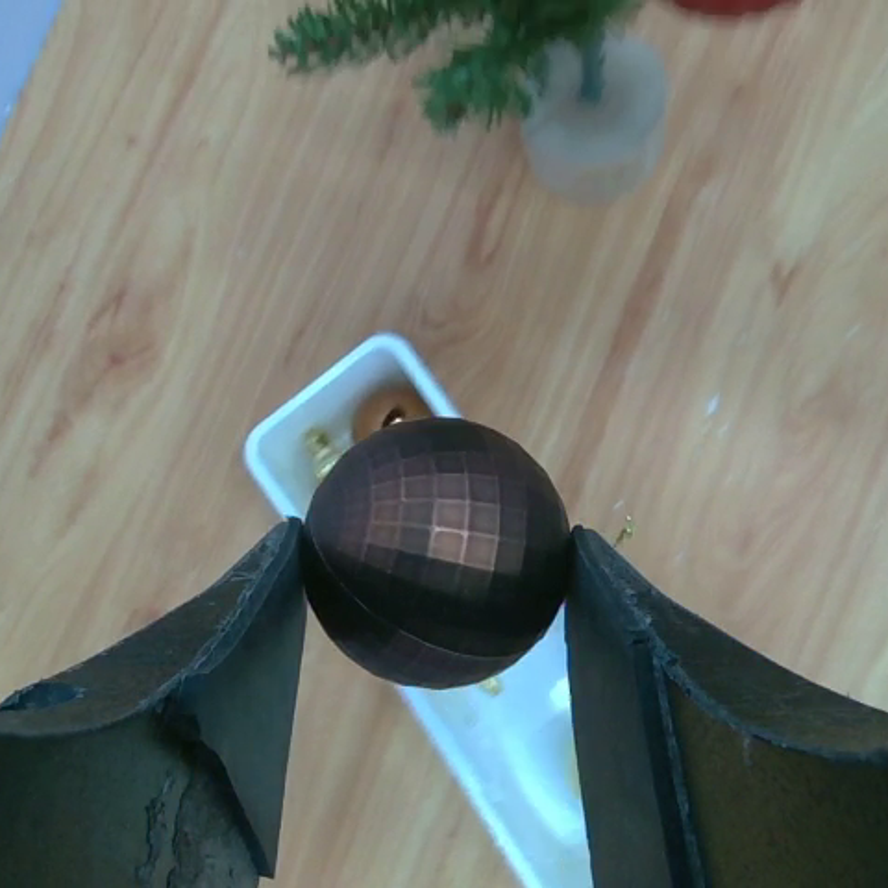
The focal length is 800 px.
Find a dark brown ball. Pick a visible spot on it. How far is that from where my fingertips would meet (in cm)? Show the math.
Where the fingertips would meet: at (438, 545), depth ≈ 14.9 cm
Dark brown ball: at (439, 555), depth ≈ 12.5 cm
Ahead = object depth − fingertip depth = 12.5 − 14.9 = -2.4 cm
Right of the fingertips ≈ 0.0 cm
Down from the fingertips ≈ -0.1 cm
Distance = √(ahead² + right² + down²) = √((-2.4)² + 0.0² + (-0.1)²) = 2.4 cm
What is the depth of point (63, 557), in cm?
48.3
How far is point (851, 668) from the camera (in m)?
0.386
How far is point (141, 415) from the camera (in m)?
0.484
